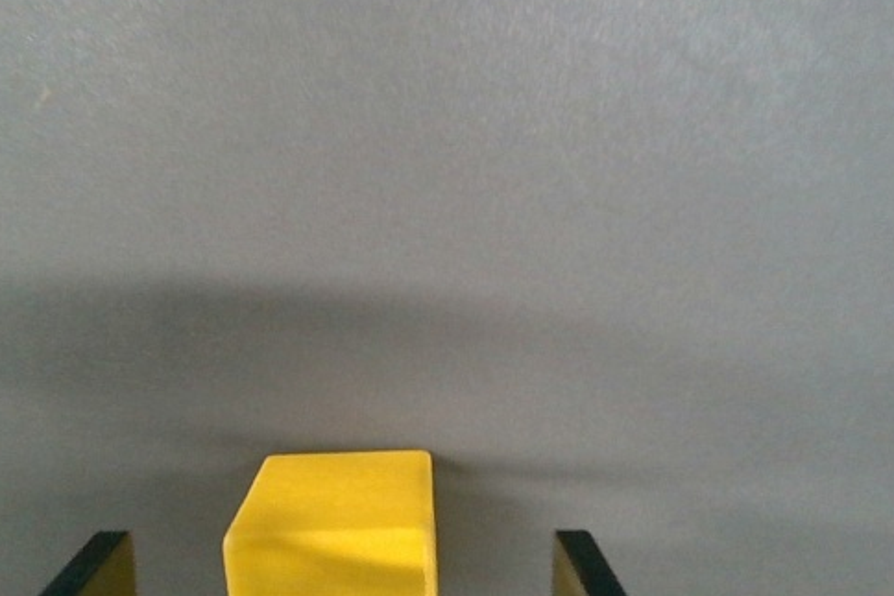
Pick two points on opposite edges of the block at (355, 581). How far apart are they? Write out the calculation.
Real size ≈ 4.9 cm
Opposite edges: (227, 586), (439, 579)
Size in pixels = √((439 − 227)² + (586 − 579)²) = 212 px
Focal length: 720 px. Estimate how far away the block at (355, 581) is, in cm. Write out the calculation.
Depth = focal length × real size / size in pixels = 720 × 4.9 / 212 = 16.6 cm
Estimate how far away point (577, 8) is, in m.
0.188
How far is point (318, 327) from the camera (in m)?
0.206
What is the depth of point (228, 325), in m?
0.208
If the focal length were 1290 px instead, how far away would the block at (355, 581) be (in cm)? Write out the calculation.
Depth = focal length × real size / size in pixels = 1290 × 4.9 / 212 = 29.8 cm
